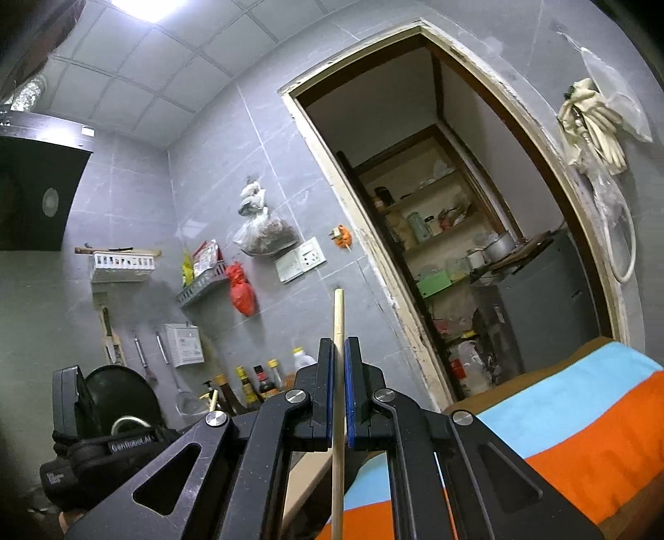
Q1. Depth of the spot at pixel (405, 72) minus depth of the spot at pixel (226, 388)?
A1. Approx. 42.7 centimetres.

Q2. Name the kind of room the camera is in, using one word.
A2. Kitchen

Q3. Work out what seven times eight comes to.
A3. Fifty-six

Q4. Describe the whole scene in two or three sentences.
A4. A gripper holds a thin, pale wooden stick upright in a kitchen with grey tiled walls. Bottles, a black pan and hanging utensils are on the left, along with racks on the wall. On the right, an open doorway shows cluttered shelves, and a blue and orange striped surface lies below it.

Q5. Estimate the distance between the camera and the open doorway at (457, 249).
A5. Approx. 187.2 centimetres.

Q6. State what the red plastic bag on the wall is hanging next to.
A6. A small wall-mounted rack

